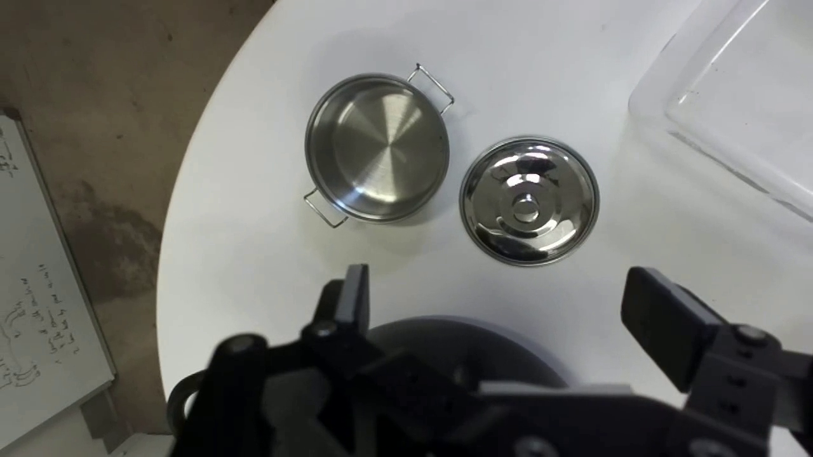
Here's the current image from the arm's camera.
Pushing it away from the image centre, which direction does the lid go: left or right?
Right
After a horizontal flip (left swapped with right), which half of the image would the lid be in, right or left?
Left
